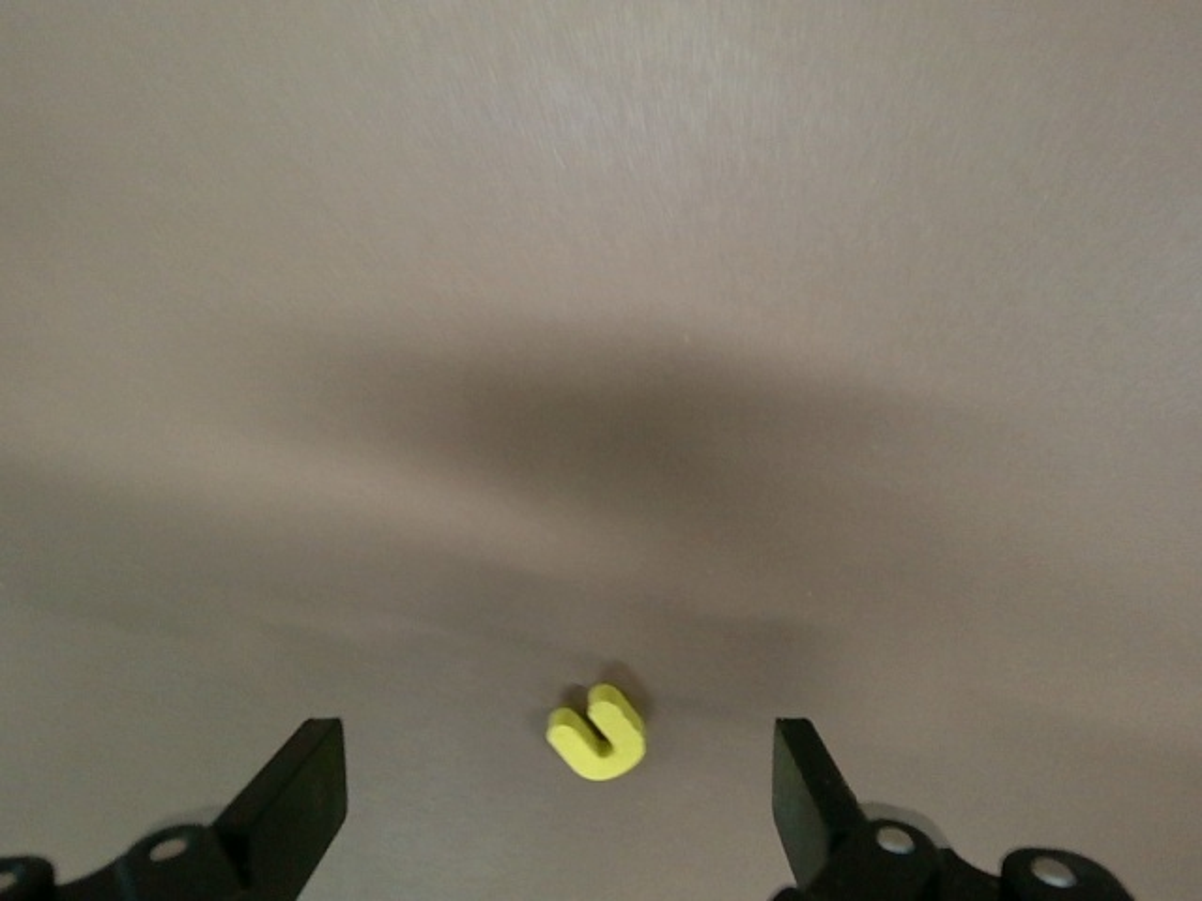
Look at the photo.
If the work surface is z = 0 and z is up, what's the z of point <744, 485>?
Approx. 0.000 m.
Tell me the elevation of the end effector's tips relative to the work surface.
Approx. 0.043 m.
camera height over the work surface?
Approx. 0.180 m.
